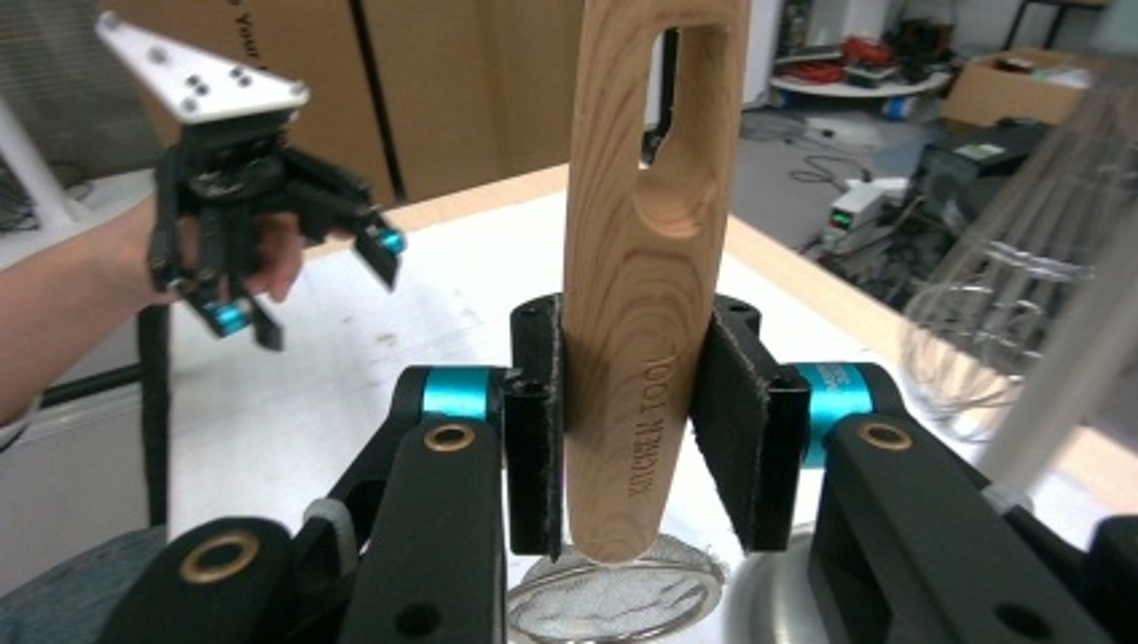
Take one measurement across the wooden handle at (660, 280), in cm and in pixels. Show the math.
Actual size ≈ 2.2 cm
Opposite edges: (566, 272), (713, 285)
Size in pixels = √((713 − 566)² + (285 − 272)²) = 148 px
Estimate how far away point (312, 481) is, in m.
0.391
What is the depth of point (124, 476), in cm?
124.8
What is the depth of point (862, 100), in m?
2.737
